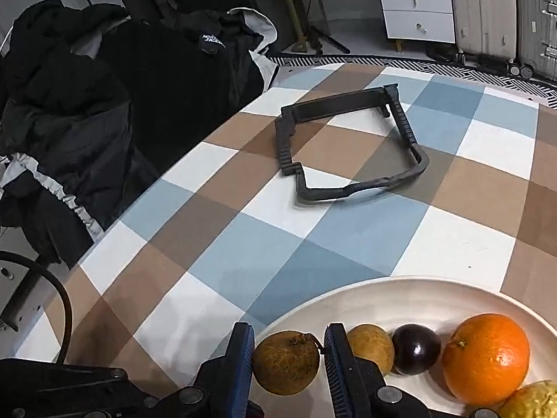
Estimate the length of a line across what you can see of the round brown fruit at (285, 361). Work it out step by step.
Real span ≈ 2.5 cm
Edges: (280, 396), (291, 330)
Span in pixels = √((291 − 280)² + (396 − 330)²) = 67 px
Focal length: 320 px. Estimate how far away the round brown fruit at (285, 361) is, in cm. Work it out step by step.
Distance = focal length × real span / span in pixels = 320 × 2.5 / 67 = 11.9 cm
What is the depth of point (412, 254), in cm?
19.2
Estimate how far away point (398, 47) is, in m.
1.339
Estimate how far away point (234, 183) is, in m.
0.285
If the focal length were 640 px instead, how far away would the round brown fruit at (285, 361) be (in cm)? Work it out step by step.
Distance = focal length × real span / span in pixels = 640 × 2.5 / 67 = 23.9 cm
